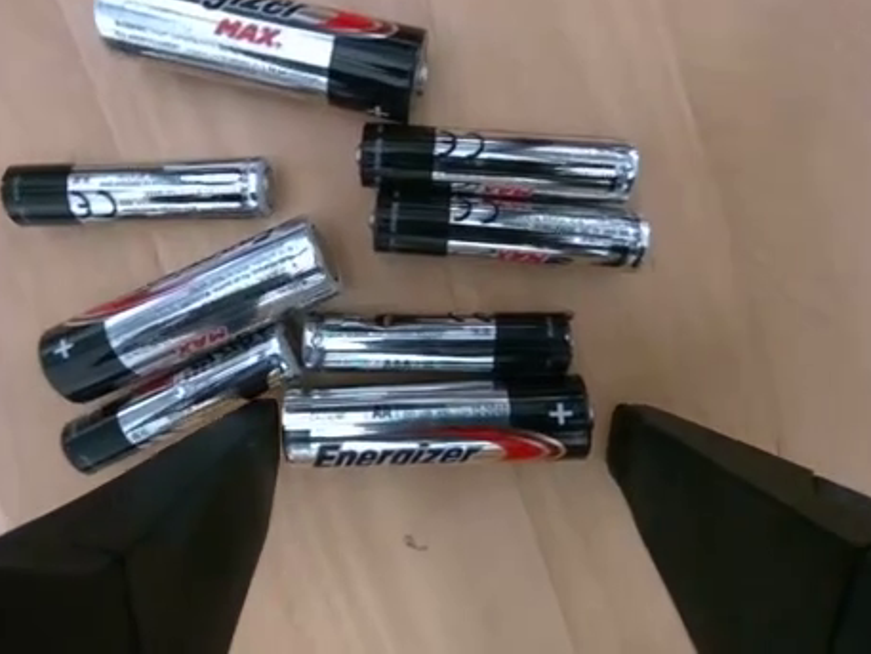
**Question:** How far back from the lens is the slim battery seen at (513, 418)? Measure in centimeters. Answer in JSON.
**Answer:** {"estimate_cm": 9.7}

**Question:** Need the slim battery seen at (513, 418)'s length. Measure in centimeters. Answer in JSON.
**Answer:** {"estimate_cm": 4.8}

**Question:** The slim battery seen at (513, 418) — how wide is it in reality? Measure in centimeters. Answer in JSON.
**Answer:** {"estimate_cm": 1.2}

